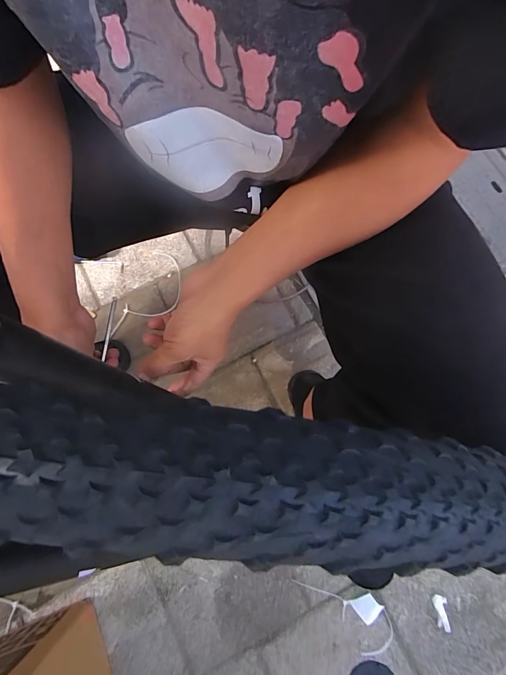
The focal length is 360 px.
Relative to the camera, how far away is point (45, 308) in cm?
34.7

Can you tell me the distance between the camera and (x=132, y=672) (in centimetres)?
66.3

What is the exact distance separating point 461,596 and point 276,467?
82.7 centimetres

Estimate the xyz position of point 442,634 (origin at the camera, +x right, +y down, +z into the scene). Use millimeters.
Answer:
(355, 556, 668)

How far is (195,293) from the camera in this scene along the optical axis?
370 millimetres

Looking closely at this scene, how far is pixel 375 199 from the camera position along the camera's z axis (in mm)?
300

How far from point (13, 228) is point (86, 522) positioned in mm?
329

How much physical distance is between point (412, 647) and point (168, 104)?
3.015 feet

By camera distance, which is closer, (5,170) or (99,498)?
(99,498)

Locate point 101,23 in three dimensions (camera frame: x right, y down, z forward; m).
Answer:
(-0.091, -0.188, 0.213)

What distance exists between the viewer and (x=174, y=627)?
0.680 m

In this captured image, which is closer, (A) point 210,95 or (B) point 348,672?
(A) point 210,95

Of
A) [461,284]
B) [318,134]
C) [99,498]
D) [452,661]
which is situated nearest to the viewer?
[99,498]

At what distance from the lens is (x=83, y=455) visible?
4.15 inches

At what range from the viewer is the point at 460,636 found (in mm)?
666

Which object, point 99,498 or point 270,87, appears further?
point 270,87

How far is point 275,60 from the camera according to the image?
198 millimetres

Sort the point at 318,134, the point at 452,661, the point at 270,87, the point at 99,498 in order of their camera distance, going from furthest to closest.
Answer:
the point at 452,661, the point at 318,134, the point at 270,87, the point at 99,498

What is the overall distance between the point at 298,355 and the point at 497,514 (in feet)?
2.114

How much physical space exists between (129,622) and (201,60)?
0.878m

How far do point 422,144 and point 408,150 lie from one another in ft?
0.033

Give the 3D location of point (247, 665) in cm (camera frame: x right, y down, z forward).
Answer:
(-1.1, 61.1, 66.4)

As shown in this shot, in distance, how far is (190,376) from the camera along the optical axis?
0.440 m
